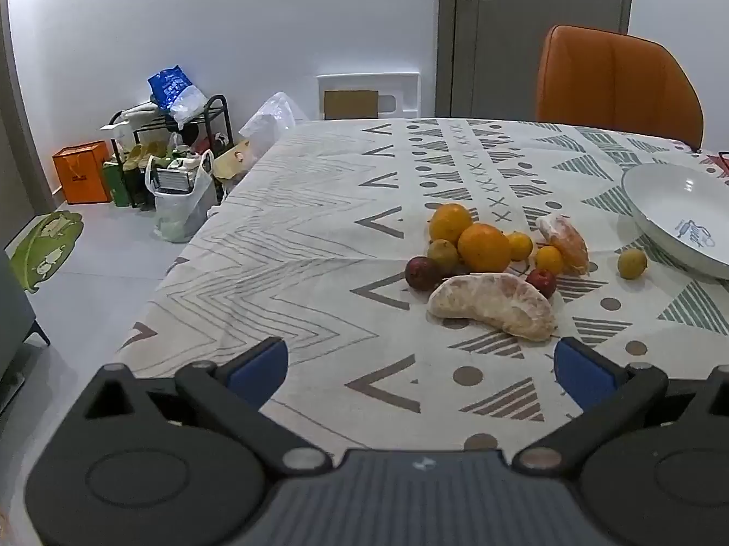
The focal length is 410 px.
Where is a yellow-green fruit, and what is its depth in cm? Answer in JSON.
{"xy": [441, 250], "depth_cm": 30.7}
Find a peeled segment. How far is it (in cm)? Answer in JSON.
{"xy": [504, 302], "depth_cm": 27.5}
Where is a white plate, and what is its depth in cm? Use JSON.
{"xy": [715, 231], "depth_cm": 37.2}
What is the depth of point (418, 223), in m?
0.365
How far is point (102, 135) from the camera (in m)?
1.543
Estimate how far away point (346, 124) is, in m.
0.593
